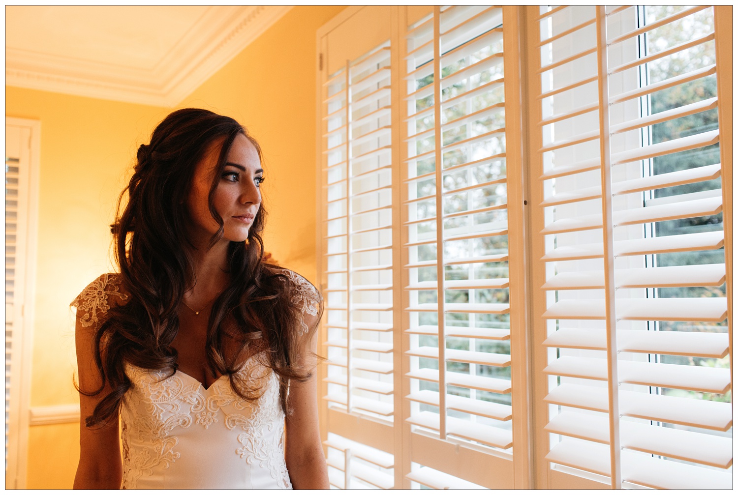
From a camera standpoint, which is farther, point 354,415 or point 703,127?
point 354,415

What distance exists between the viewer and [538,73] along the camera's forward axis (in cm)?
114

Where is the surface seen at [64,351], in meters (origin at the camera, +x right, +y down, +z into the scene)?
(-1.95, 0.66, 3.40)

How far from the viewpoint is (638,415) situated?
910mm

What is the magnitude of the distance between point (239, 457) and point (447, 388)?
578mm

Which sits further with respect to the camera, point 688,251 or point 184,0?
point 184,0

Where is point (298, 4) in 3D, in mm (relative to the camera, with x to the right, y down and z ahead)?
(-284, -985, 2152)

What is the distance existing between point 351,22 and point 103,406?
1.39 metres

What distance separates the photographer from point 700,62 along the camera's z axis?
0.98 metres

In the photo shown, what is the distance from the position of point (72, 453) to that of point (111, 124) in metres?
2.18

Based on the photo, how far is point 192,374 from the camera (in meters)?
1.24

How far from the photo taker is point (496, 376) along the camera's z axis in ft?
4.66

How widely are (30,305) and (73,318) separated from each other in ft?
0.84

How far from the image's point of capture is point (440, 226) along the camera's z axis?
1.33 meters

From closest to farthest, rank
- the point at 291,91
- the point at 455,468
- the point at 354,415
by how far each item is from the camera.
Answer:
the point at 455,468 < the point at 354,415 < the point at 291,91

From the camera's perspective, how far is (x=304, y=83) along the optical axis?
2148 millimetres

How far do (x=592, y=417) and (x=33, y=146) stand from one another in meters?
3.64

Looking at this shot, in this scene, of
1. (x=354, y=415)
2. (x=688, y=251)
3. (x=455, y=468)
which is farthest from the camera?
(x=354, y=415)

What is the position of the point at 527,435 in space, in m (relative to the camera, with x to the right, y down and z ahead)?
(0.34, 0.40, 1.13)

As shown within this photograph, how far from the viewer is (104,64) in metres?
3.39

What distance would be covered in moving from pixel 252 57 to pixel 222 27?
0.97 ft

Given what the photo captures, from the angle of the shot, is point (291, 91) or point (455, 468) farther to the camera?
point (291, 91)

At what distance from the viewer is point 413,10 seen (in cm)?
151
